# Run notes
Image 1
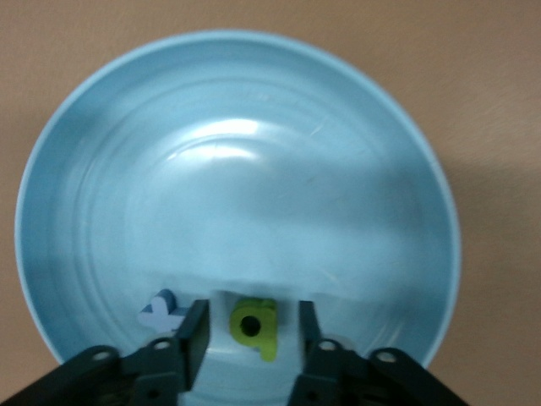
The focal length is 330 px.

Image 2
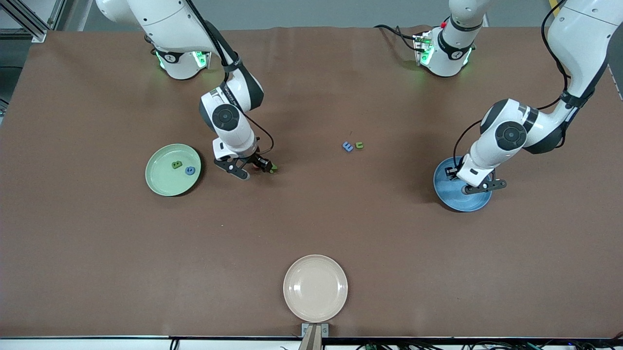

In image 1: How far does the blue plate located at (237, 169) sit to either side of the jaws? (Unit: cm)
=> left by 0.7
